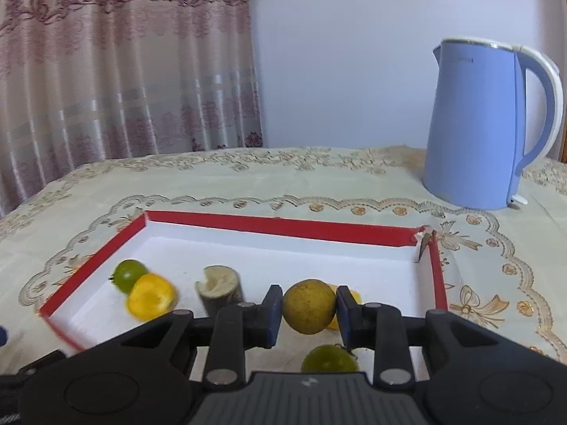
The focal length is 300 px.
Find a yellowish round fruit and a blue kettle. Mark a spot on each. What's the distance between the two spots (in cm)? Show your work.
Yellowish round fruit: pixel (308, 311), depth ≈ 12.4 cm
Blue kettle: pixel (484, 127), depth ≈ 32.3 cm
Offset in the image plane ≈ 27.9 cm
Depth offset = 32.3 − 12.4 = 19.9 cm
Total distance = √(offset in the image plane² + depth offset²) = √(27.9² + 19.9²) = 34.3 cm
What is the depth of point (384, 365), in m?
0.061
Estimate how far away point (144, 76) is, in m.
0.847
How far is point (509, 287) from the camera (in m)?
0.231
